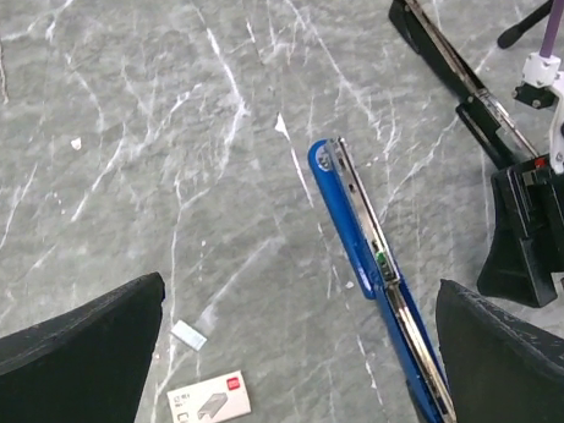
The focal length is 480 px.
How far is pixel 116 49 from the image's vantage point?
45.6cm

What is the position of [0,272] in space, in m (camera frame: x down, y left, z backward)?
(0.045, 0.207, -0.365)

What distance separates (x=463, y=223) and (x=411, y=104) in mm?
136

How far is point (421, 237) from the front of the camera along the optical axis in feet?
1.437

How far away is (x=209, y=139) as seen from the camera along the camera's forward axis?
0.437 metres

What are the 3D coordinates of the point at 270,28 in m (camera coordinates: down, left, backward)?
(-0.186, 0.011, -0.498)

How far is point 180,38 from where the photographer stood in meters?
0.473

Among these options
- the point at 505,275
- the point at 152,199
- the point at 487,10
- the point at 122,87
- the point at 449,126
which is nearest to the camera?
the point at 505,275

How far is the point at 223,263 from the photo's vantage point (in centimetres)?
39.6

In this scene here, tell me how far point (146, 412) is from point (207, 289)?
0.328ft

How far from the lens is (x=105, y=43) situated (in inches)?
17.95

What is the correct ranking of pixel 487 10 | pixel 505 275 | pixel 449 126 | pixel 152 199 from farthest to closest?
pixel 487 10 → pixel 449 126 → pixel 152 199 → pixel 505 275

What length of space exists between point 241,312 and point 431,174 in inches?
9.07

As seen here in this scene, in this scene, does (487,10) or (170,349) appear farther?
(487,10)

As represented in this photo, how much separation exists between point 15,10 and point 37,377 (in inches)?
18.33

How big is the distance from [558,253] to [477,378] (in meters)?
0.260

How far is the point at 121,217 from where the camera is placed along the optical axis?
1.301ft

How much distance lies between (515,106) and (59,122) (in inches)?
18.23

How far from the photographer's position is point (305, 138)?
1.496 feet

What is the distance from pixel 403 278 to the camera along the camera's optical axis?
1.285 ft

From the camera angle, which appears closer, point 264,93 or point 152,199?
point 152,199

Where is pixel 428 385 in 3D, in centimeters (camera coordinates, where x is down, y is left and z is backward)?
(13.6, -11.4, -36.0)
